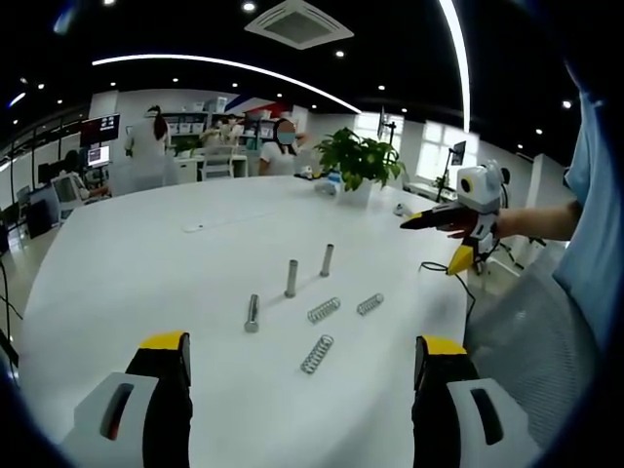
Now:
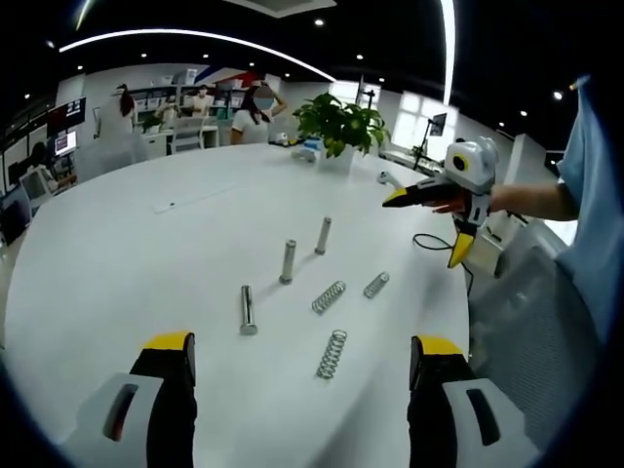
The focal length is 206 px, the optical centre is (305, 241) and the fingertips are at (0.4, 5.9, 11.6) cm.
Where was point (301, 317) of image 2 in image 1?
[298, 325]
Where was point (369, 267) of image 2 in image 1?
[366, 288]
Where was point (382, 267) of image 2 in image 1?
[378, 289]
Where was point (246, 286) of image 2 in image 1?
[255, 295]
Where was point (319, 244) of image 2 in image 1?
[323, 267]
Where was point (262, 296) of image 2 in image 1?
[268, 305]
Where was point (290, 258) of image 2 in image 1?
[293, 276]
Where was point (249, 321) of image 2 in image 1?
[252, 321]
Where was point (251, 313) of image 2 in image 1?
[256, 317]
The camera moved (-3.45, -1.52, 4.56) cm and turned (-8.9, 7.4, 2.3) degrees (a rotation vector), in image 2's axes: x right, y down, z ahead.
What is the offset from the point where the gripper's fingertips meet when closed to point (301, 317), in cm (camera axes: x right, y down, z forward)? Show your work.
Same point in image 1: (298, 325)
Lens distortion: small
Corrected for the turn = (298, 325) rotated by (8.9, -7.4, -2.3) degrees = (275, 291)
Disparity in x = 275 - 301 = -26 px
Pixels from centre = 275 - 305 = -30 px
Depth = (focal length · move right - pixels from centre · move ahead) / disparity = (206 · (-3.45) - (-30) · 4.56) / (-26) = (-710.7 - (-136.8)) / (-26) = -573.9 / (-26) = 22.1 cm
Right of the camera ≈ -0.4 cm
Down from the camera ≈ 8.6 cm
From the fingertips = (right, down, depth) - fingertips = (-0.4, 8.6, 22.1) - (0.4, 5.9, 11.6) = (-0.8, 2.7, 10.5) cm
Between the fingers? no
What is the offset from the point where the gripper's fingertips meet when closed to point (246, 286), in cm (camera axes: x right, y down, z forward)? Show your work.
Same point in image 1: (255, 295)
Lens distortion: small
Corrected for the turn = (255, 295) rotated by (8.9, -7.4, -2.3) degrees = (229, 266)
Disparity in y = 266 - 286 = -20 px
Pixels from centre = 266 - 241 = 25 px
Depth = (focal length · move down - pixels from centre · move ahead) / disparity = (206 · (-1.52) - 25 · 4.56) / (-20) = (-313.12 - 114) / (-20) = -427.12 / (-20) = 21.4 cm
Right of the camera ≈ -6.5 cm
Down from the camera ≈ 4.9 cm
From the fingertips = (right, down, depth) - fingertips = (-6.5, 4.9, 21.4) - (0.4, 5.9, 11.6) = (-6.9, -1.0, 9.8) cm
Between the fingers? no
